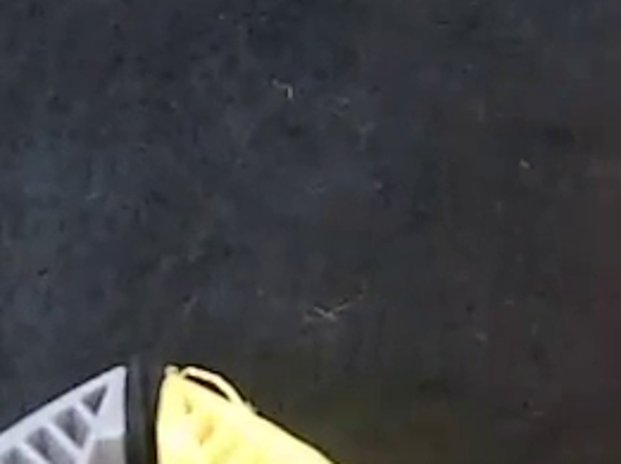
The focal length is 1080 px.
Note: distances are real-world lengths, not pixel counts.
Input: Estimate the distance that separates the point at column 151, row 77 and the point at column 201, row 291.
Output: approx. 2.9 cm
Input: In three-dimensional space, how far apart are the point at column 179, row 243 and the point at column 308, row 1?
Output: approx. 3.7 cm
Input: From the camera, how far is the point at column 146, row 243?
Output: approx. 13.6 cm
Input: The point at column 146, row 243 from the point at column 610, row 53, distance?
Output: approx. 6.6 cm
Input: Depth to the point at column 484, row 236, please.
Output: approx. 14.3 cm
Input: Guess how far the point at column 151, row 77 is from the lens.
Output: approx. 13.9 cm
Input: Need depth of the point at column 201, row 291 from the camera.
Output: approx. 13.7 cm
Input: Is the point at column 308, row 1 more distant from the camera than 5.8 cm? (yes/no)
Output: yes
